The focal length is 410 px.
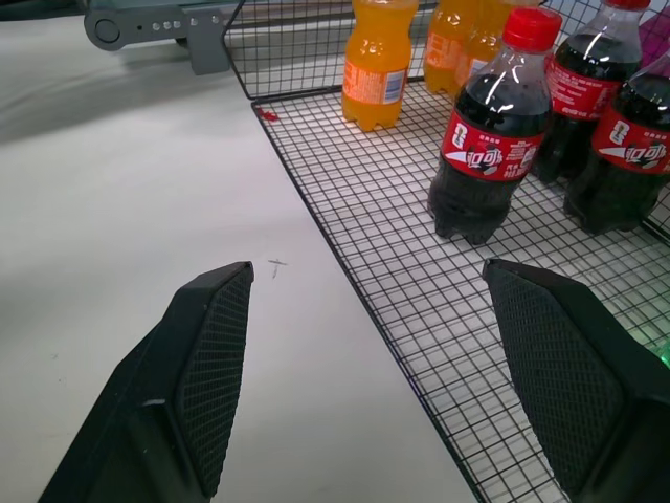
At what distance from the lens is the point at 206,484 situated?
6.8 centimetres

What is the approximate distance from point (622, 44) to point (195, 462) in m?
0.384

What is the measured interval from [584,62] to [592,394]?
32.9 cm

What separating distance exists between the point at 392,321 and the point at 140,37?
1.280 feet

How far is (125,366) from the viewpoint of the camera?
0.064 meters

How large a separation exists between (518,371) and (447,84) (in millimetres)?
443

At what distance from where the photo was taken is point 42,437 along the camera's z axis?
20.6 centimetres

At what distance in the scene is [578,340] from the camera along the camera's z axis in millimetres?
67

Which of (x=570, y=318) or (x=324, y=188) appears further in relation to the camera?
(x=324, y=188)

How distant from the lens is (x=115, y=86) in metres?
0.450

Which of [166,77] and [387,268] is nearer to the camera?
[387,268]

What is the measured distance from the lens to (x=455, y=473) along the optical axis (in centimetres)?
20.7

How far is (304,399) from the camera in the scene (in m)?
0.228

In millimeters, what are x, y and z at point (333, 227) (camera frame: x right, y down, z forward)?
(2, -16, 325)

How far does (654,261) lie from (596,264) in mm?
50

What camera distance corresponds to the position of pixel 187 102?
438 millimetres

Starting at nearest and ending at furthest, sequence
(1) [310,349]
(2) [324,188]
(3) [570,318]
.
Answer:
(3) [570,318], (1) [310,349], (2) [324,188]

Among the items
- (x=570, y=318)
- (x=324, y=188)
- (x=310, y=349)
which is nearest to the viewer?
(x=570, y=318)

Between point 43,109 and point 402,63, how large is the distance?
14.06 inches

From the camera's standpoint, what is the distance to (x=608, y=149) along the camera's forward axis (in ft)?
0.957

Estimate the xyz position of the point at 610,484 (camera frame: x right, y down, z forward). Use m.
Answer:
(0.043, 0.036, 0.063)

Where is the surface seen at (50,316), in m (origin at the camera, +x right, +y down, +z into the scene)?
(-0.173, 0.042, 0.252)
